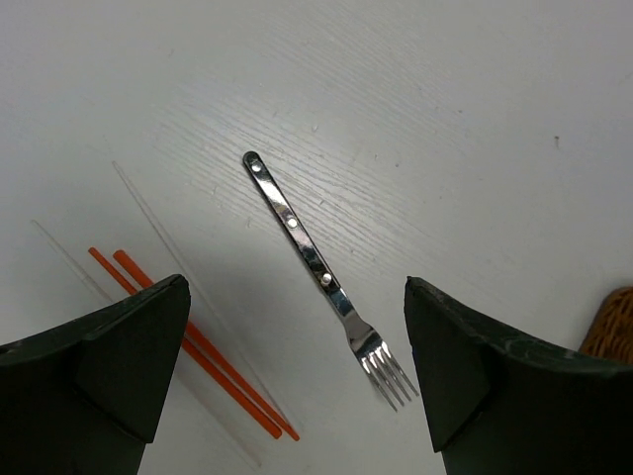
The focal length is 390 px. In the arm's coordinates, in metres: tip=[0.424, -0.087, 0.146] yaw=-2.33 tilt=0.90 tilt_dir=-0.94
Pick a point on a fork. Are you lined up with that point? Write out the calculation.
Fork: at (386, 375)
Where the gripper would land if it went straight down: (262, 263)
Offset right in the image ≈ 0.095 m
Offset up in the image ≈ -0.087 m
Image right, in the arm's axes = (cos(yaw), sin(yaw)) = (cos(-2.33), sin(-2.33)) = (-0.688, -0.725)
Image up, in the arm's axes = (-sin(yaw), cos(yaw)) = (0.725, -0.688)
Move = offset right × image right + offset up × image up = 0.095 × (-0.688, -0.725) + (-0.087) × (0.725, -0.688) = (-0.128, -0.009) m
Goal = tip + move = (0.424, -0.087) + (-0.128, -0.009) = (0.296, -0.096) m
Distance to move = √((-0.128)² + (-0.009)²) = 0.128 m
Lined up (within 0.02 m)? 0.128 ≥ 0.02, so no
